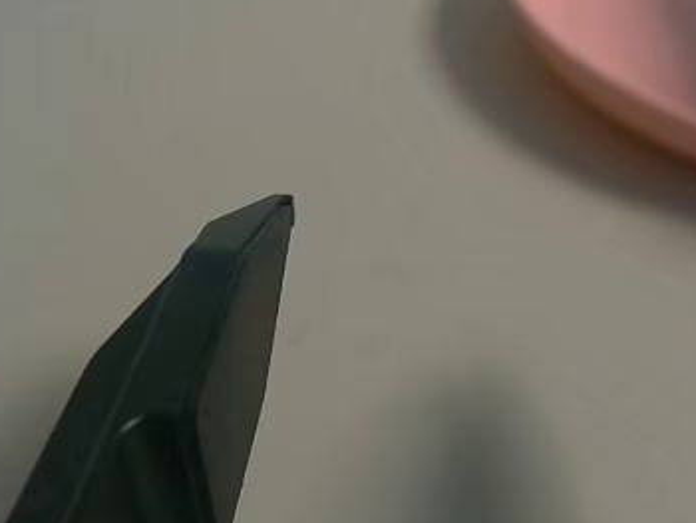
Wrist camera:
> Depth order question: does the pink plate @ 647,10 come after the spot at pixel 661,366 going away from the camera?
Yes
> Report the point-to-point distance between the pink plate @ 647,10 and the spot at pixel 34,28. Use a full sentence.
distance from the pink plate @ 647,10 to the spot at pixel 34,28 is roughly 20 cm
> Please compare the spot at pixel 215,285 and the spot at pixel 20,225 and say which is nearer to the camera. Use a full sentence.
Comparing how far the spot at pixel 215,285 and the spot at pixel 20,225 are from the camera, the nearer is the spot at pixel 215,285.
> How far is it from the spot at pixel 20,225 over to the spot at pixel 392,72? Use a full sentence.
The segment joining the spot at pixel 20,225 and the spot at pixel 392,72 has a length of 11 cm.
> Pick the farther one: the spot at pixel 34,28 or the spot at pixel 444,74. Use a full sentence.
Between the spot at pixel 444,74 and the spot at pixel 34,28, the one that lies farther from the camera is the spot at pixel 34,28.
